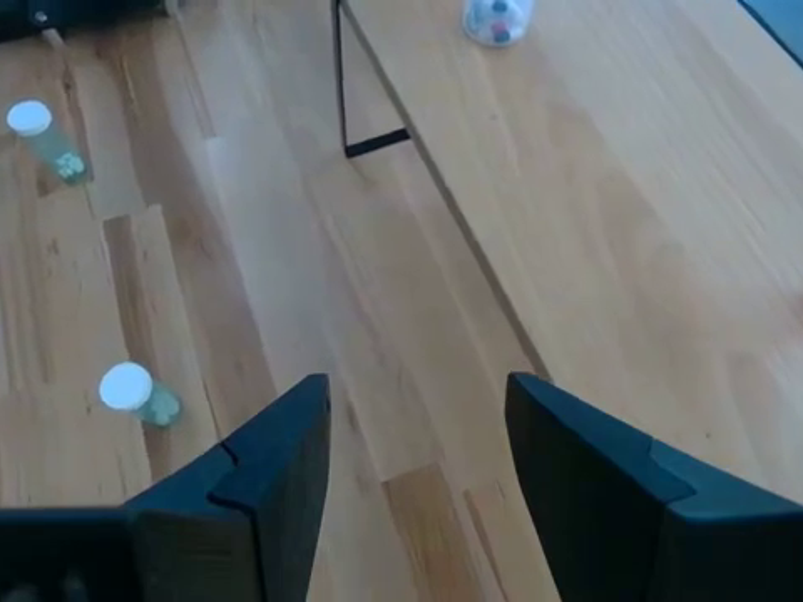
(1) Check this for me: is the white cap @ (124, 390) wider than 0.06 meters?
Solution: No
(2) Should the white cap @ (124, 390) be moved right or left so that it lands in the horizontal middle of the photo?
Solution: Right
